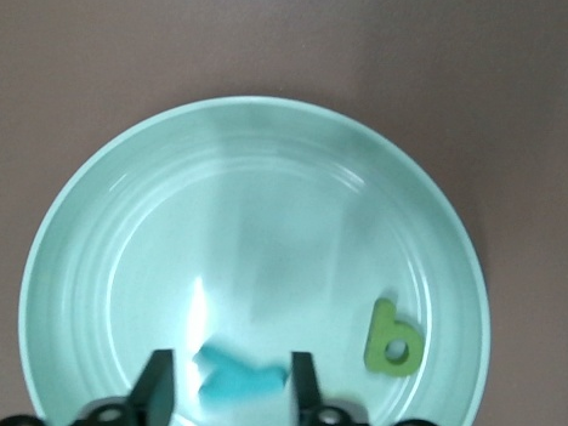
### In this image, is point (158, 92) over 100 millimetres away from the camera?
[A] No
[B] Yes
B

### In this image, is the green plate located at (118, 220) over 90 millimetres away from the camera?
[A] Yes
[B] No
A

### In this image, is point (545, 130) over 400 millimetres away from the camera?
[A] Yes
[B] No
B

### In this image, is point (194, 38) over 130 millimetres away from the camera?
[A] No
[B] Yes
B

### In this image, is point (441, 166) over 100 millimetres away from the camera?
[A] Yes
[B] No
A

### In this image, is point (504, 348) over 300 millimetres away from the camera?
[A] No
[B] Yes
A

